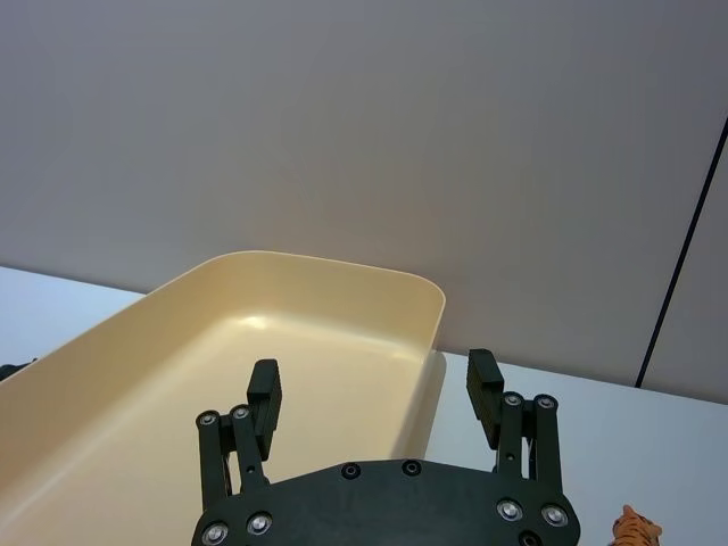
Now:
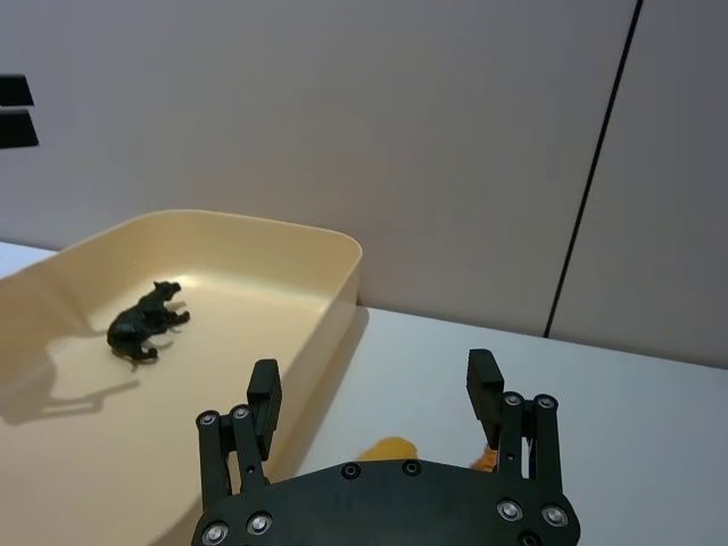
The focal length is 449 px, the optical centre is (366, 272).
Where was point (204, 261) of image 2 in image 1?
[275, 301]
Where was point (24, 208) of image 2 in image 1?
[99, 247]
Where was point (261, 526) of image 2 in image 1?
on the gripper
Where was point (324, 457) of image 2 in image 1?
hidden
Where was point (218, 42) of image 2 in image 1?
[304, 87]
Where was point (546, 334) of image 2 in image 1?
[638, 385]
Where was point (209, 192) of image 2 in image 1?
[283, 233]
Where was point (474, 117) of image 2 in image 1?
[569, 159]
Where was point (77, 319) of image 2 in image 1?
[154, 361]
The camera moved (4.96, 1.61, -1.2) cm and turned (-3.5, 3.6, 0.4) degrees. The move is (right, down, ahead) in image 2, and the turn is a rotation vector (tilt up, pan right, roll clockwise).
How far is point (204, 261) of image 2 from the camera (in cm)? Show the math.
In image 1: (275, 301)
Lens distortion: small
Without the rotation = (275, 301) rotated by (3.5, -3.6, -0.4) degrees = (246, 274)
Parallax in x = 246 - 204 = 42 px
Pixels from centre = 246 - 366 = -120 px
Depth = (focal length * move right - pixels from centre * move ahead) / parallax = (449 * 4.96 - (-120) * (-1.2)) / 42 = (2227.04 - 144) / 42 = 2083.04 / 42 = 49.6 cm
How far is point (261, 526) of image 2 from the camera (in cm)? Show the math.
In image 1: it moves with the camera, so can't triangulate
Estimated depth ~ 10.2 cm
